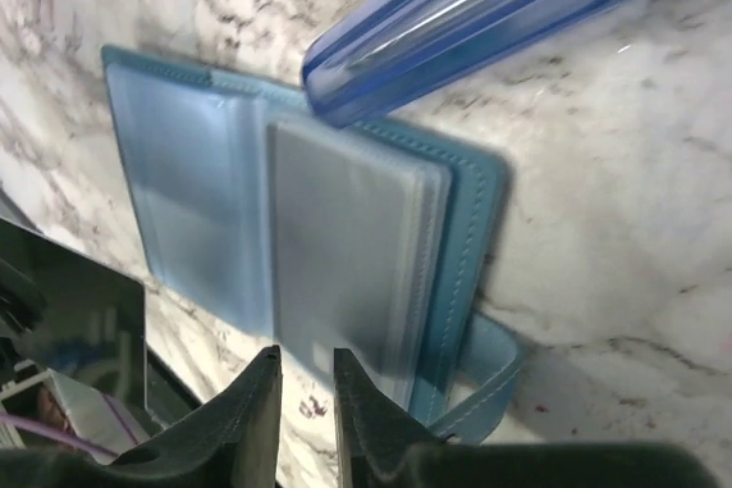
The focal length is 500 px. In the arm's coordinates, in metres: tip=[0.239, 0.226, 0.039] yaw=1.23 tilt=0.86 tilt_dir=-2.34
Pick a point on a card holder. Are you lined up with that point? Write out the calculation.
Card holder: pixel (136, 77)
Spot straight below the gripper: (344, 336)
Gap right in the image ≈ -0.082 m
Gap up in the image ≈ 0.071 m
Image right, in the arm's axes = (cos(yaw), sin(yaw)) = (cos(1.23), sin(1.23)) = (0.334, 0.942)
Image up, in the arm's axes = (-sin(yaw), cos(yaw)) = (-0.942, 0.334)
Move = gap right * image right + gap up * image up = -0.082 * (0.334, 0.942) + 0.071 * (-0.942, 0.334) = (-0.094, -0.054) m
Target = tip + move = (0.239, 0.226) + (-0.094, -0.054) = (0.145, 0.172) m
Distance to move = sqrt((-0.094)^2 + (-0.054)^2) = 0.108 m
Lined up (within 0.02 m)? 0.108 >= 0.02, so no
